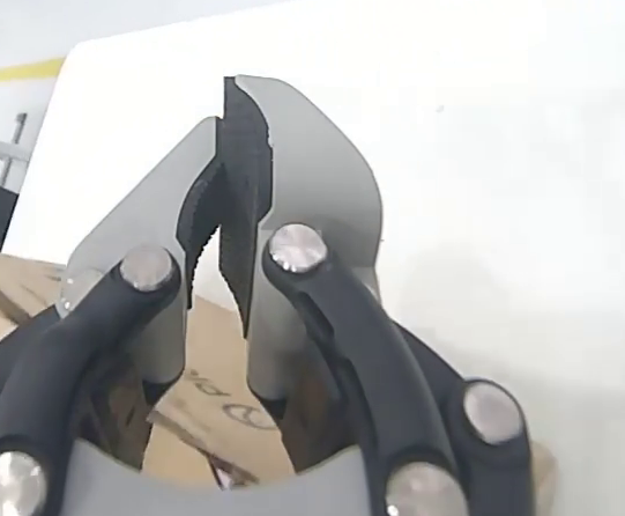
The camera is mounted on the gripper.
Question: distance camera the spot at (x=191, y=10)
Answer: 161.8 cm

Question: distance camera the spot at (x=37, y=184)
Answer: 70.9 cm

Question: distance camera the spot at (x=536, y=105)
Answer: 25.6 cm

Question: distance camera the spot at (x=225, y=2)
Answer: 150.3 cm

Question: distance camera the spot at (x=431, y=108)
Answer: 29.5 cm

